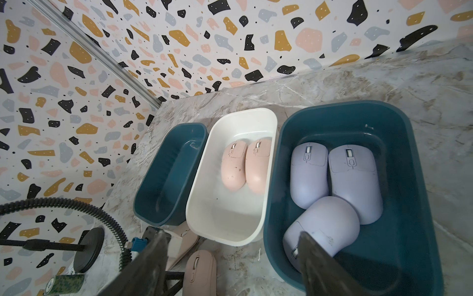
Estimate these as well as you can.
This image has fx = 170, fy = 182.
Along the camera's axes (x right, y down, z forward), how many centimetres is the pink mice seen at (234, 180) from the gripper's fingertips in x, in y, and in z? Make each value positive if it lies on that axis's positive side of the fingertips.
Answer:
[0.2, 1.3, 24.8]
